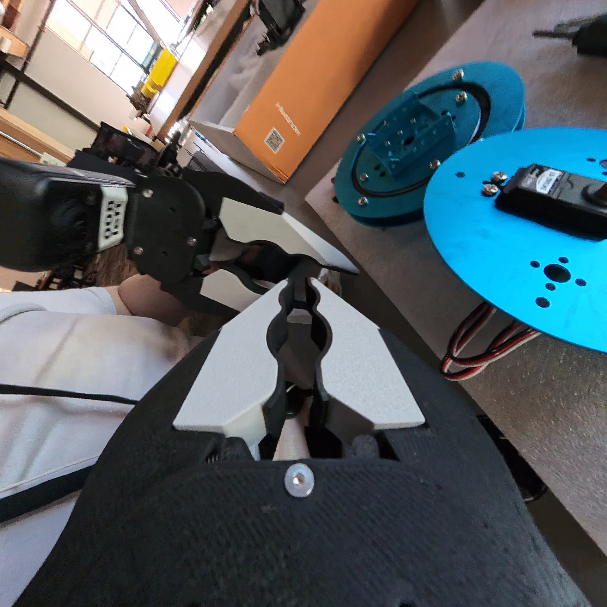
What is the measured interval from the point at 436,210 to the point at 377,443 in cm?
10.1

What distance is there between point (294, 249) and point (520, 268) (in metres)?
0.116

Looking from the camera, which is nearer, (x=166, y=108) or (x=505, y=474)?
(x=505, y=474)

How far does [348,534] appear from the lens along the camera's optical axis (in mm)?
43

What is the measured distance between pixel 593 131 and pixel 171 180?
230 millimetres

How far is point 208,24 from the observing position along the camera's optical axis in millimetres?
1396

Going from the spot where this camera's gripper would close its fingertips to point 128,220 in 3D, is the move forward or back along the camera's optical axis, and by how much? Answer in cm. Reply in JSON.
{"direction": "forward", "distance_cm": 2.1}

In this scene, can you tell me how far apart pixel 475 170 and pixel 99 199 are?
19.2 centimetres

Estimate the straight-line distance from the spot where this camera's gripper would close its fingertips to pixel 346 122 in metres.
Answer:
0.255

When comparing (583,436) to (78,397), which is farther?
(78,397)

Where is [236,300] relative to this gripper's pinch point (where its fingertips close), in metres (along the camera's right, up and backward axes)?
(-0.046, -0.011, -0.028)

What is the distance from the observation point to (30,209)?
0.319 ft

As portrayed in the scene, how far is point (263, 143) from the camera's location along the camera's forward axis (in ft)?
0.974

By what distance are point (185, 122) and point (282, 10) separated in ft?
8.219

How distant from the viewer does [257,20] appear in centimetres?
46.9

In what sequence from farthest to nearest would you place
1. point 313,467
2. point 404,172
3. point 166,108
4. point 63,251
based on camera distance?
point 166,108 → point 404,172 → point 63,251 → point 313,467

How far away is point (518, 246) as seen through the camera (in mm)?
100

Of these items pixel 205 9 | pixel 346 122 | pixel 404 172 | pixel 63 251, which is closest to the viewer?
pixel 63 251

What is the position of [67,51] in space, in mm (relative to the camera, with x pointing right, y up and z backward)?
(-4301, 4600, -4641)

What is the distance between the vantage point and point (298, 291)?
248 millimetres

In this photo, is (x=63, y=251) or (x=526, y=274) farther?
(x=63, y=251)

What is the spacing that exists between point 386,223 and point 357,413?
14.3 centimetres

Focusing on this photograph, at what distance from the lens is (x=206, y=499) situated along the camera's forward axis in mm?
48

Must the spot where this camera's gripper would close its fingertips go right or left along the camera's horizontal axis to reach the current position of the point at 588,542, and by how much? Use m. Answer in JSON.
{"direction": "right", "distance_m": 0.107}

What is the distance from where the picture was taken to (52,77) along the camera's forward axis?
466.6cm

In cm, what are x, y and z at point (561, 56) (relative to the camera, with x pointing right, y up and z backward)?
(16.6, 15.9, -16.4)

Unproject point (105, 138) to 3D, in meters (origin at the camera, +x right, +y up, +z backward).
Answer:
(-1.962, 1.633, -2.527)
